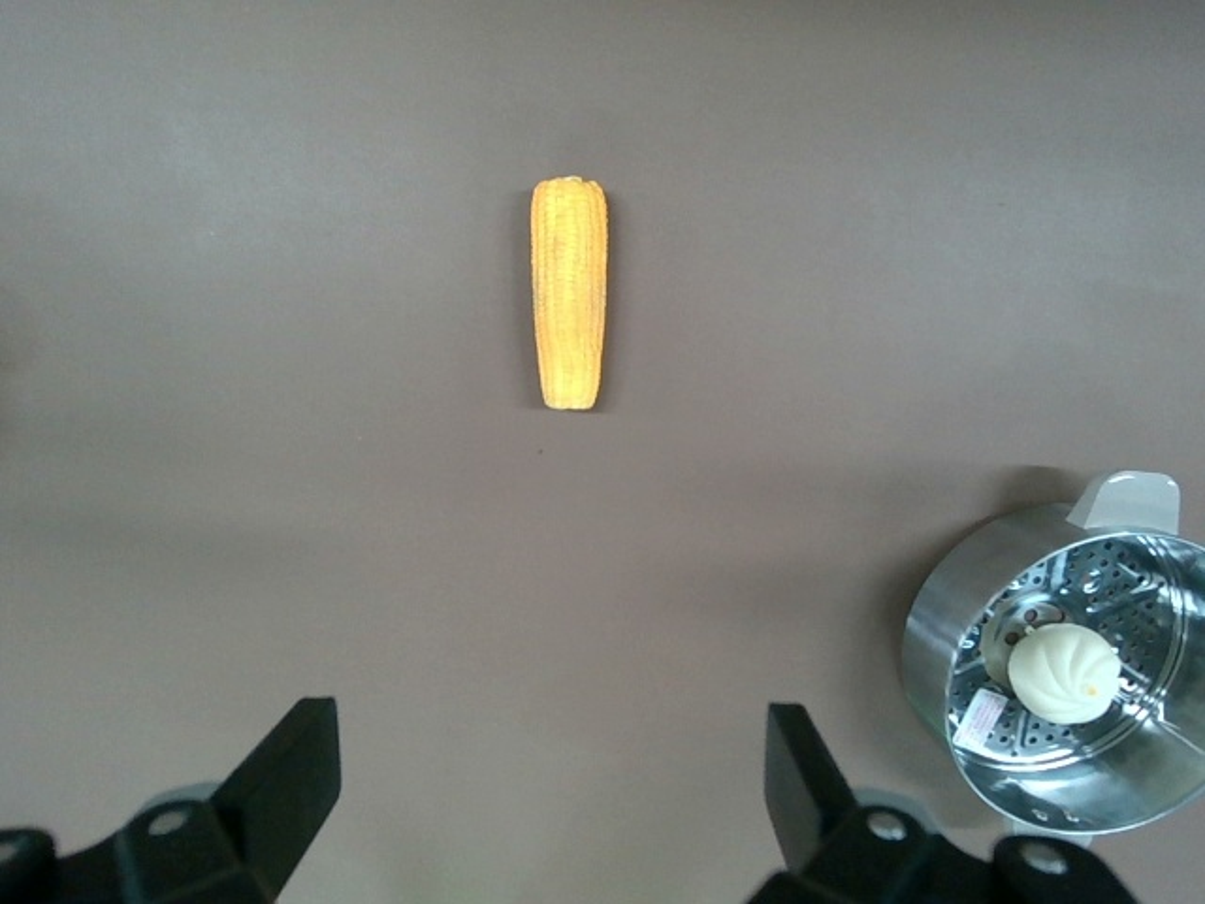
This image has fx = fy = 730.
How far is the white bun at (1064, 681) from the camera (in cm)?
55.5
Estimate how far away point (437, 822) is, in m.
0.611
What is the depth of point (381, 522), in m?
0.556
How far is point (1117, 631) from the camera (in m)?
0.589
